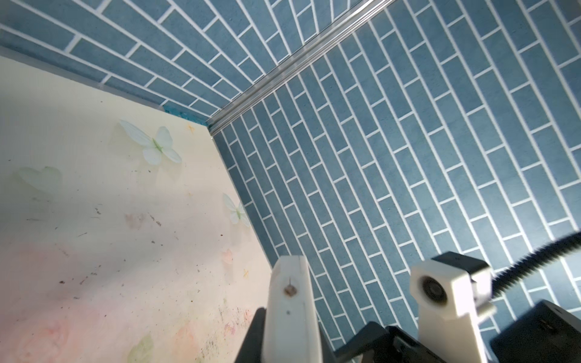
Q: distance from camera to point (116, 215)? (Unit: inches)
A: 11.0 in
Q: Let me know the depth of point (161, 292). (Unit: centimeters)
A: 29.1 cm
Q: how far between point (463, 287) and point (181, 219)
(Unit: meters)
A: 0.389 m
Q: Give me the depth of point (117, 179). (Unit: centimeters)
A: 30.2 cm
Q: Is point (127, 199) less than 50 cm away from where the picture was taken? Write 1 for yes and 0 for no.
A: 1
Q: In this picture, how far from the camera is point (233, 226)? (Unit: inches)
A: 19.9 in
